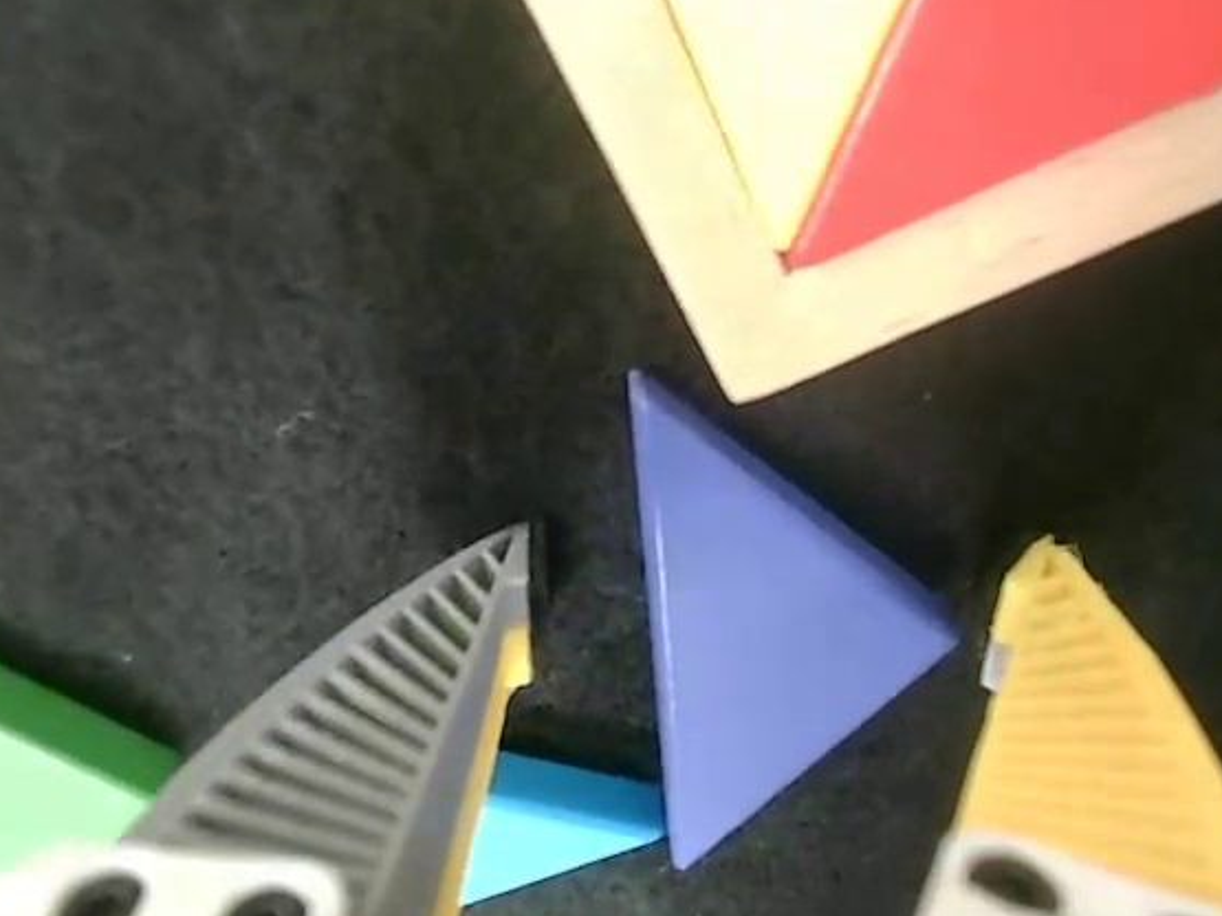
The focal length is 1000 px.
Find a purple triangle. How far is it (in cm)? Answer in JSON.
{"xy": [756, 635], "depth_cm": 11.3}
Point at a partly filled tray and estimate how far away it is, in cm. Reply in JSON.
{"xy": [639, 128], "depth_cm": 8.7}
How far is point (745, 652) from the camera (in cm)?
11.4
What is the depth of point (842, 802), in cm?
13.8
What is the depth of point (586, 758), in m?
0.13
